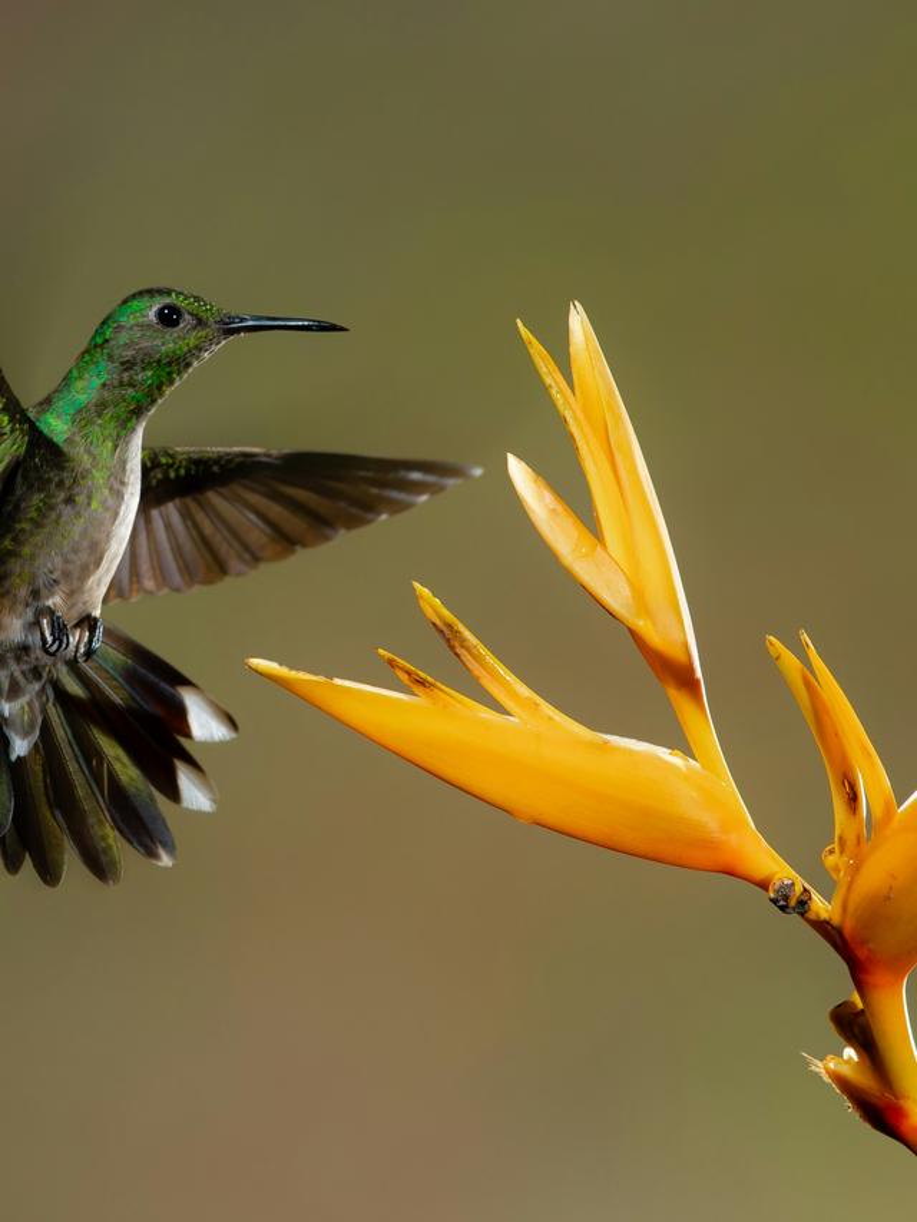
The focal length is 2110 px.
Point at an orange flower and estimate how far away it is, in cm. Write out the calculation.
Position in the image: (540, 732)
Opposite edges: (523, 328), (613, 848)
Size in pixels = √((613 − 523)² + (848 − 328)²) = 528 px
Actual size ≈ 8.8 cm
Distance = focal length × actual size ÷ size in pixels = 2110 × 8.8 ÷ 528 = 35.2 cm
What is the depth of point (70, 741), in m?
0.498
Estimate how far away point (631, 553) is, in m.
0.371
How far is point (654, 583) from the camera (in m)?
0.369
